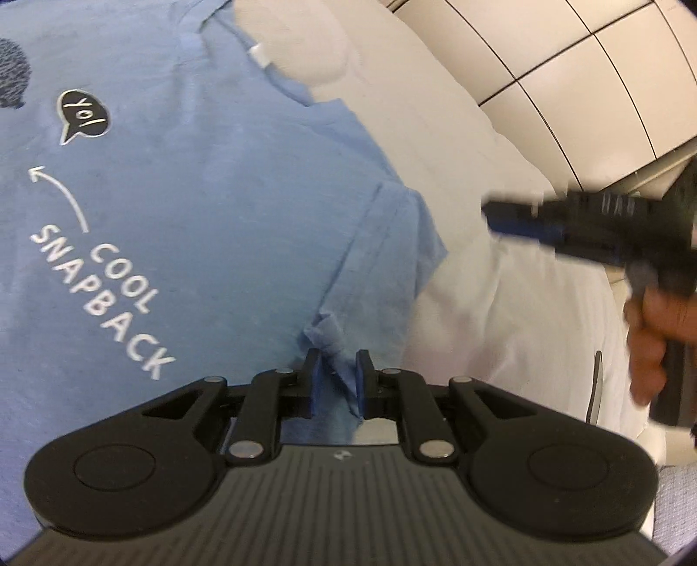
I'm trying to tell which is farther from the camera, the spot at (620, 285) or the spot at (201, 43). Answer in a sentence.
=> Of the two, the spot at (620, 285) and the spot at (201, 43), the farther is the spot at (620, 285).
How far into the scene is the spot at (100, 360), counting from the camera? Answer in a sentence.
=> The photo places the spot at (100, 360) at a depth of 0.089 m.
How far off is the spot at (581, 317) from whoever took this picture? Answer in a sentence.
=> Along the camera's viewing axis, the spot at (581, 317) is 0.376 m out.
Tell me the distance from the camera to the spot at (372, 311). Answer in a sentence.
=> Seen from the camera, the spot at (372, 311) lies at a depth of 0.182 m.
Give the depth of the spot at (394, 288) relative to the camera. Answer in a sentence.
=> The depth of the spot at (394, 288) is 0.202 m.
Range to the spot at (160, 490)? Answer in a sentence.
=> Relative to the camera, the spot at (160, 490) sits at a depth of 0.044 m.
